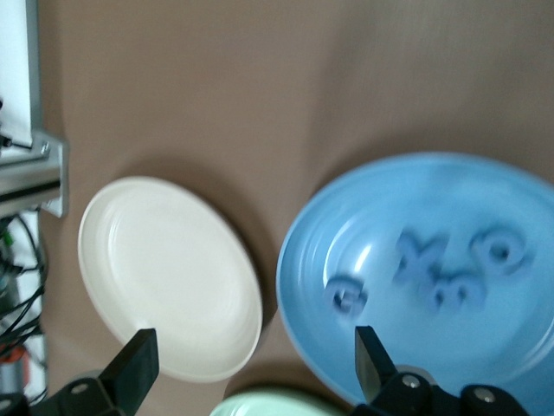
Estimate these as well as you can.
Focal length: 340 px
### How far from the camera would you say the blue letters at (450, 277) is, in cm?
Close to 22.0cm.

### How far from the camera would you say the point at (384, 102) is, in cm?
Estimated at 20.7cm.

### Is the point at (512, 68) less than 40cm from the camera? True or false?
true

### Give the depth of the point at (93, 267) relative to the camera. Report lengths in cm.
Looks like 34.4cm.

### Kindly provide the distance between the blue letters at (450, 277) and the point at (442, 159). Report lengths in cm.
Just about 8.1cm.

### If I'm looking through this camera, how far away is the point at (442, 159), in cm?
Its depth is about 19.2cm.

